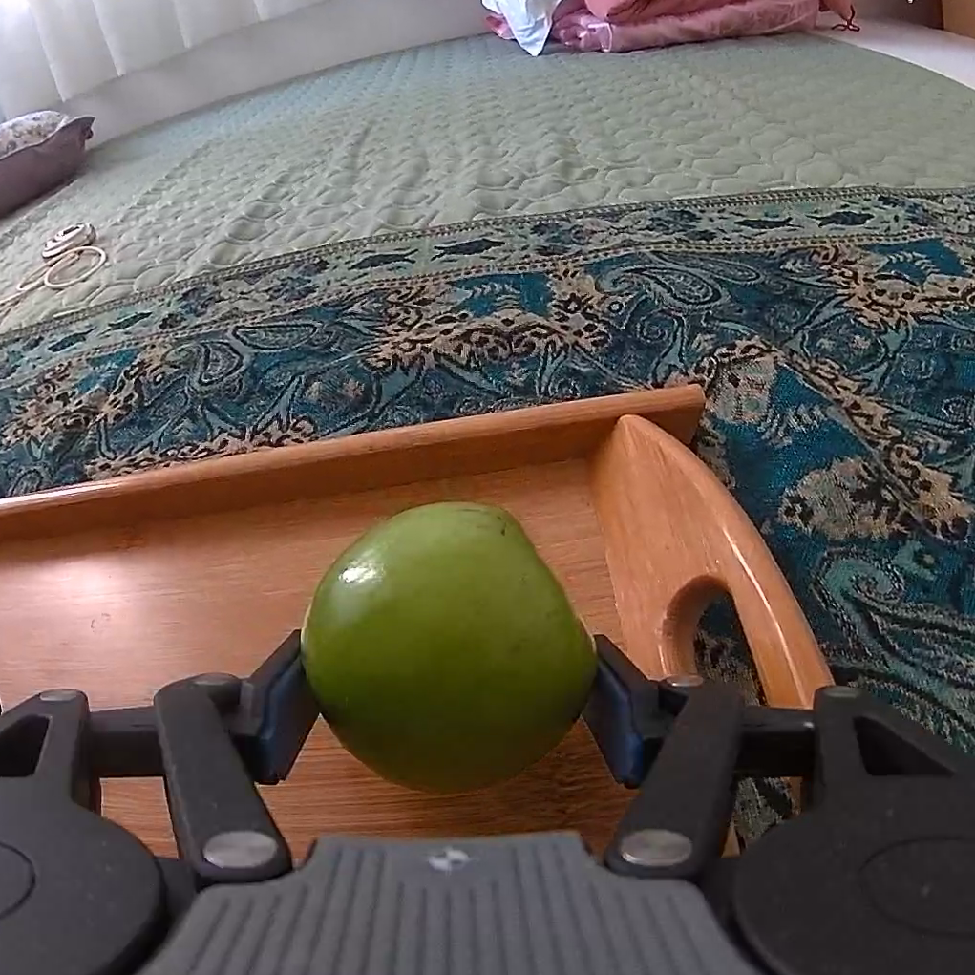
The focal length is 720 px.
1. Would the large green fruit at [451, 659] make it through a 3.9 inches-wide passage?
Yes
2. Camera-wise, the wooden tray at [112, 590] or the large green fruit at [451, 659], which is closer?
large green fruit
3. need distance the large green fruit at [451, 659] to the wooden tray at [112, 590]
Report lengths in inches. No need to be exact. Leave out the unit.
7
